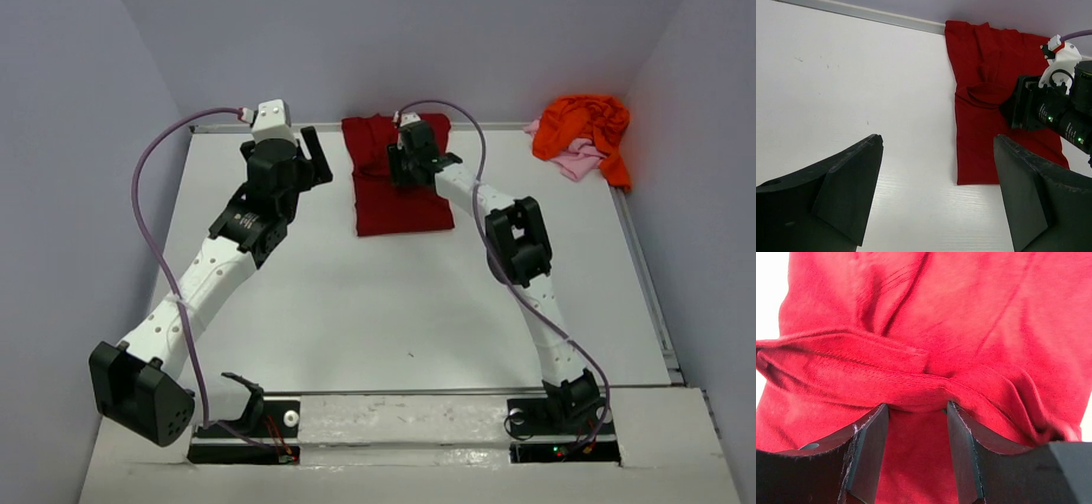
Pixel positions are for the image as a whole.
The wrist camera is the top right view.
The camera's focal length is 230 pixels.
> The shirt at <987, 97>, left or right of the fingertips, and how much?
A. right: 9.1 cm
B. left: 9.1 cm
A
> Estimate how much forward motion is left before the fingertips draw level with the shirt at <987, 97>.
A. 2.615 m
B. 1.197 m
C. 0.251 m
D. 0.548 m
C
